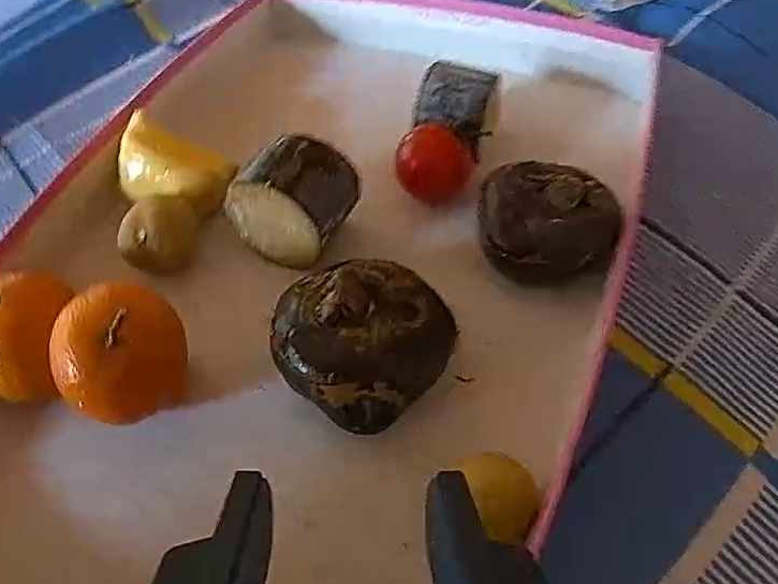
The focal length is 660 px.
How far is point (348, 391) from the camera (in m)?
0.164
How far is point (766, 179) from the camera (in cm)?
22.3
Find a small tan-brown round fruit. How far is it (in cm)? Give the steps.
Location: (156, 235)
Edges: (154, 273), (161, 195)
Span in pixels = √((161 − 154)² + (273 − 195)²) = 78 px
Real span ≈ 2.6 cm
Distance = focal length × real span ÷ span in pixels = 660 × 2.6 ÷ 78 = 22.0 cm
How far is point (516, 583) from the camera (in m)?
0.086
